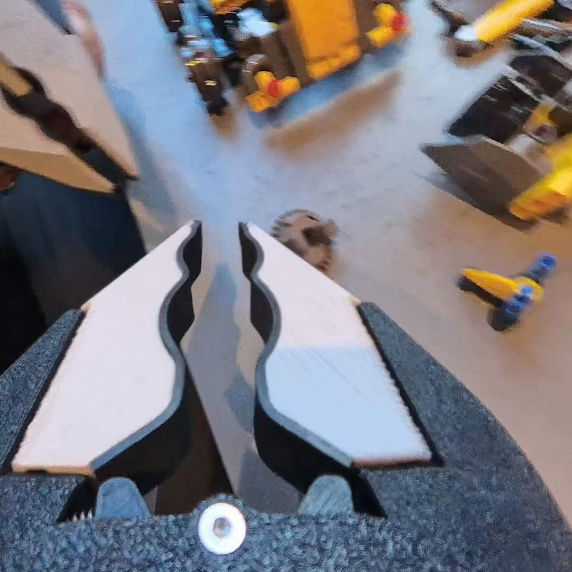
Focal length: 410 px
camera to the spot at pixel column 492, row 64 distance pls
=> 8.3 inches
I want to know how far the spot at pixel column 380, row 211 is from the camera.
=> 7.5 inches
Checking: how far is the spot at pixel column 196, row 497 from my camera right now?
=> 7.2 inches
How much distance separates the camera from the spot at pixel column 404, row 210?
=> 7.4 inches
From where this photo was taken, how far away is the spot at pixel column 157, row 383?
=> 2.9 inches
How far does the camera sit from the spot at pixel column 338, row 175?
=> 7.9 inches
